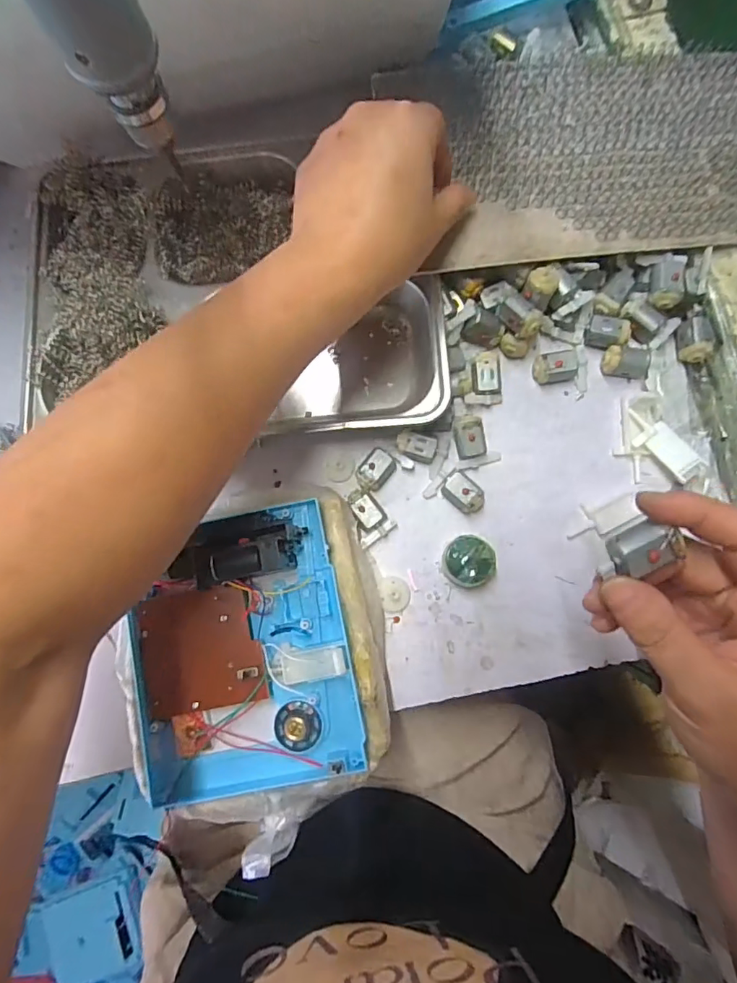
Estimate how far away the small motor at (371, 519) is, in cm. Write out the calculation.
Edge pixels: (351, 492), (386, 536)
Physical size ~ 3.8 cm
Apparent size = sqrt((386 - 351)**2 + (536 - 492)**2) = 56 px
Focal length ~ 510 px
Distance from the camera = focal length * physical size / apparent size = 510 * 3.8 / 56 = 34.6 cm
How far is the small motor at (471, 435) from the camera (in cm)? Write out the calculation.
Edge pixels: (464, 415), (474, 459)
Physical size ~ 3.0 cm
Apparent size = sqrt((474 - 464)**2 + (459 - 415)**2) = 45 px
Distance from the camera = focal length * physical size / apparent size = 510 * 3.0 / 45 = 34.0 cm
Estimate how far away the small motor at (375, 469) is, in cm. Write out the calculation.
Edge pixels: (390, 453), (361, 489)
Physical size ~ 3.1 cm
Apparent size = sqrt((390 - 361)**2 + (489 - 453)**2) = 46 px
Distance from the camera = focal length * physical size / apparent size = 510 * 3.1 / 46 = 34.4 cm
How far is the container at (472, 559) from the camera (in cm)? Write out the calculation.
Edge pixels: (441, 562), (496, 562)
Physical size ~ 3.7 cm
Apparent size = 496 - 441 = 55 px
Distance from the camera = focal length * physical size / apparent size = 510 * 3.7 / 55 = 34.3 cm
